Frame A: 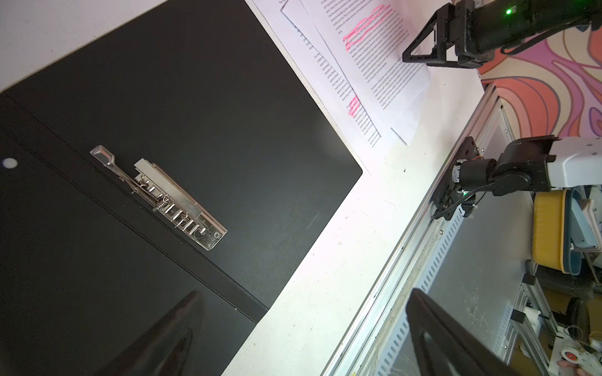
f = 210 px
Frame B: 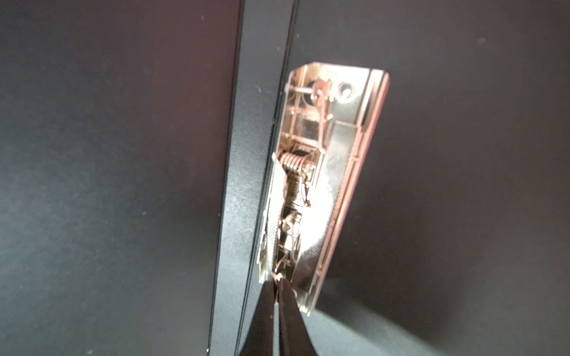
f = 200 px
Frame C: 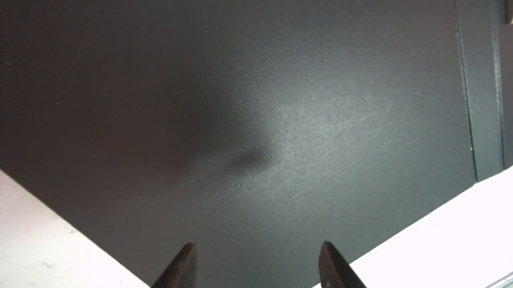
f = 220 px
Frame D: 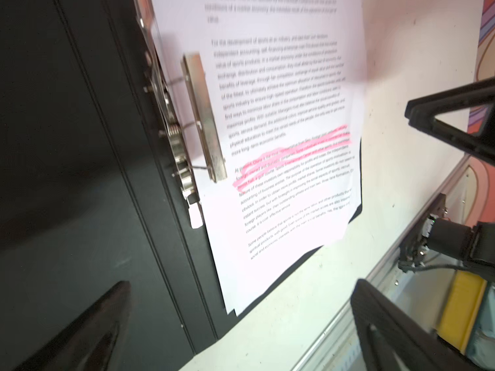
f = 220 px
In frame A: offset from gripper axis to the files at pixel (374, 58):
right by 0.128 metres, up by 0.108 metres
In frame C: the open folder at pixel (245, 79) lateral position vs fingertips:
left by 0.003 metres
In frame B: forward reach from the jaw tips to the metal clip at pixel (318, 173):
0.008 metres
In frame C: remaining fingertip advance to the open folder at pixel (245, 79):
0.047 metres
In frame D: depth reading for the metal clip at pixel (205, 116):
0.126 metres
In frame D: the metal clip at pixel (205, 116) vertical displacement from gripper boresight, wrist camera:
up by 0.057 metres
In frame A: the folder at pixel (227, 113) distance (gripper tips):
0.216 metres
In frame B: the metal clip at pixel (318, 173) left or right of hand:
right
